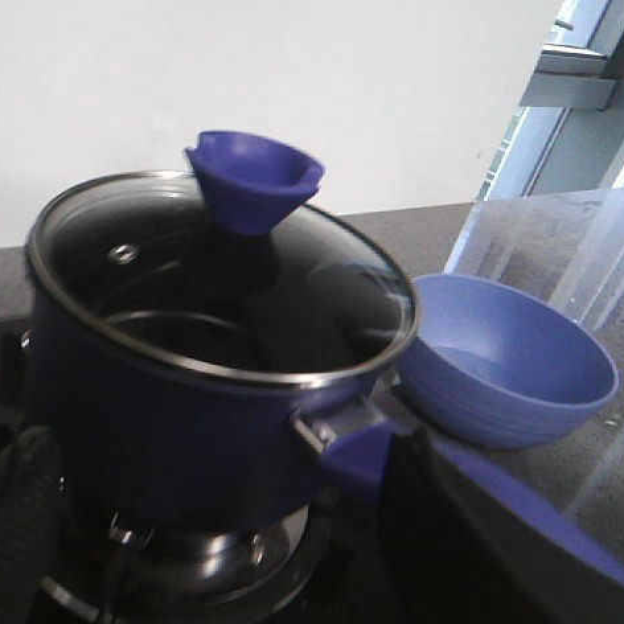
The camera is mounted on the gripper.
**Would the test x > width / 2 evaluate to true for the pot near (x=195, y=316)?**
no

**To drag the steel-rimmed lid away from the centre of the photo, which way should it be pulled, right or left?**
left

